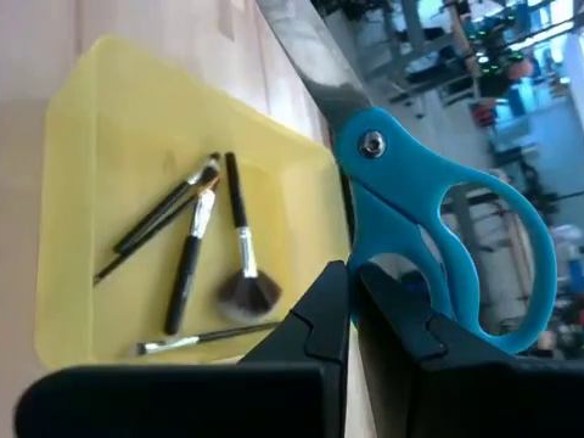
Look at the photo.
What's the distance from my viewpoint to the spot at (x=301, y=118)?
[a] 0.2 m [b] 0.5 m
[b]

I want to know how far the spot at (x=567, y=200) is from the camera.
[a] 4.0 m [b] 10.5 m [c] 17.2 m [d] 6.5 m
[a]

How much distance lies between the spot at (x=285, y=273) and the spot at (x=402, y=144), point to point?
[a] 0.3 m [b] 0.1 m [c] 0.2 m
[a]

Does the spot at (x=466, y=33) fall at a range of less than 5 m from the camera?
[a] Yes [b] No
[a]

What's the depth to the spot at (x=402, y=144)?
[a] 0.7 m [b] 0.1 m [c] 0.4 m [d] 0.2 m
[b]

